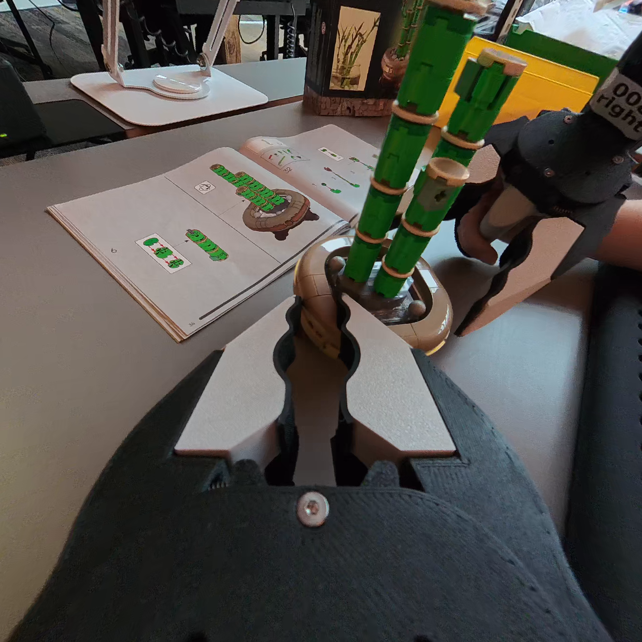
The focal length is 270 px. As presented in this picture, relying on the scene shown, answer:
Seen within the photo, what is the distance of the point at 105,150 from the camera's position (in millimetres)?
282

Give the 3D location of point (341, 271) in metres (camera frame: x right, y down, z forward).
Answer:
(0.013, -0.030, 0.164)

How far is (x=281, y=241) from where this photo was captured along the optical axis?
0.24 m

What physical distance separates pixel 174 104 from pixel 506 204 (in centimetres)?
42.5

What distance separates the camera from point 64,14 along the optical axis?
2.54 meters

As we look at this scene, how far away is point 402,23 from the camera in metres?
0.39

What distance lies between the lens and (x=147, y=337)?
0.576 ft

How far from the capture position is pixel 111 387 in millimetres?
155

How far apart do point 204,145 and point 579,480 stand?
0.46 meters

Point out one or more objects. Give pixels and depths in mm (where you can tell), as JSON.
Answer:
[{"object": "yellow bin", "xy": [521, 90]}, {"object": "tan lego pot", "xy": [430, 326], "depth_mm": 152}, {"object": "open instruction booklet", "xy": [208, 225], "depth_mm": 243}, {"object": "black mat", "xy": [608, 417], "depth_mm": 184}, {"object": "white stand", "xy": [167, 90], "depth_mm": 370}]

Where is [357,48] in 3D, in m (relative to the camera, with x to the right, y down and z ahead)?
(0.053, -0.395, 0.390)

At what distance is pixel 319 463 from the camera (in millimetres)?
151

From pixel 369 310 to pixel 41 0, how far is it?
14.876 ft

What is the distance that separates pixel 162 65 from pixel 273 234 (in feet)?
8.56

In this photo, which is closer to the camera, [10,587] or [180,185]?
[10,587]

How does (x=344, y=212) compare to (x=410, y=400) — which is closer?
(x=410, y=400)

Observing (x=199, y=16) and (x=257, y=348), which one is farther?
(x=199, y=16)

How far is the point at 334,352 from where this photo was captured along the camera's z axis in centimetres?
14.8
